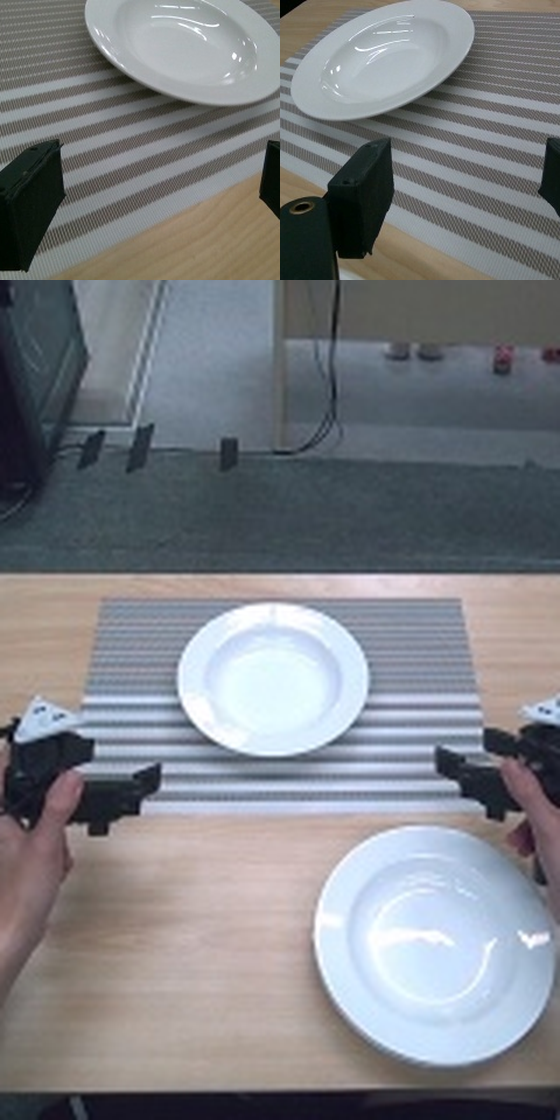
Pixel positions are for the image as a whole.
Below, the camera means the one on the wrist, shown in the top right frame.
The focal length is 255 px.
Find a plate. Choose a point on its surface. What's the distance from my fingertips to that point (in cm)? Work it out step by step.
Where the fingertips would meet: at (467, 154), depth: about 11.2 cm
Plate: at (380, 55), depth: about 32.6 cm
Ahead = object depth - fingertip depth = 32.6 - 11.2 = 21.4 cm
Right of the fingertips: about -9.5 cm
Down from the fingertips: about -11.5 cm
Distance = sqrt(ahead^2 + right^2 + down^2) = sqrt(21.4^2 + (-9.5)^2 + (-11.5)^2) = 26.1 cm
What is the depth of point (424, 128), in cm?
24.2
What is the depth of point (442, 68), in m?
0.239
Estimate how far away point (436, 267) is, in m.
0.164
